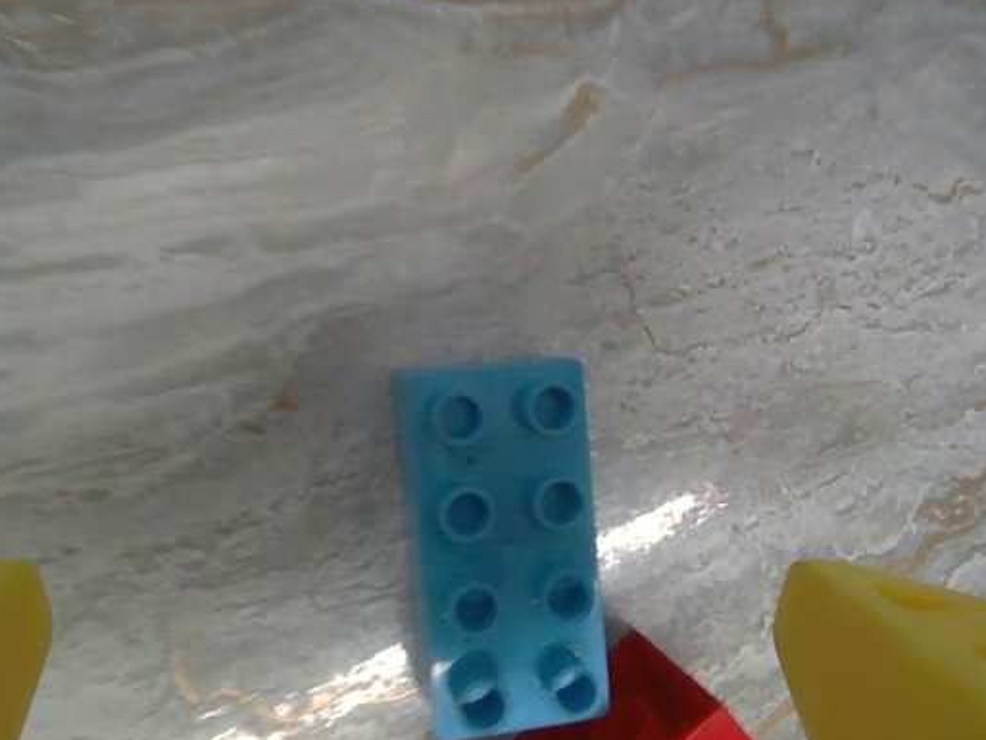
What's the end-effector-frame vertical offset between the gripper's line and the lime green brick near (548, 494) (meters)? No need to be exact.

There isn't a lime green brick in this view.

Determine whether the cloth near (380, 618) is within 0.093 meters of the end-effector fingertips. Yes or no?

I can't tell, because I don't see any cloth.

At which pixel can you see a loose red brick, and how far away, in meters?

(640, 733), 0.13 meters

